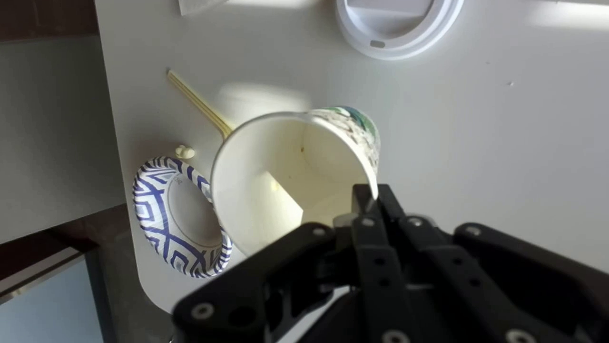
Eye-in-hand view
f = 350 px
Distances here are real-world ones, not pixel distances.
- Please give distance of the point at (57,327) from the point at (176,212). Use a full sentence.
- The 3D distance between the point at (57,327) and the point at (176,212) comes to 87.4 inches.
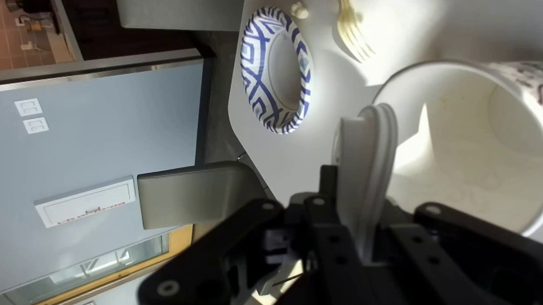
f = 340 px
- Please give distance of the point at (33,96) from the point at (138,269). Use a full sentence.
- The 3D distance between the point at (33,96) and the point at (138,269) comes to 101.2 inches.
